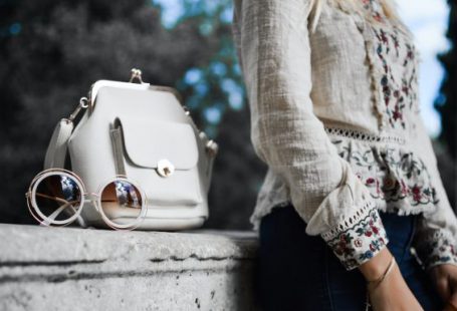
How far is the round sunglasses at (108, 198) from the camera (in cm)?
80.5
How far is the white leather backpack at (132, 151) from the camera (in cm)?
89.4
